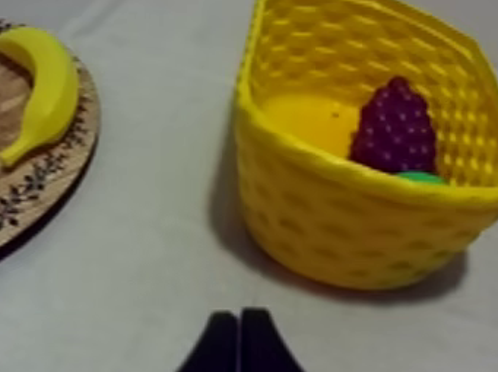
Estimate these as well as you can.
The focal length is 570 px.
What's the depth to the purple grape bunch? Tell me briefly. The distance between the lens and the purple grape bunch is 388 mm.
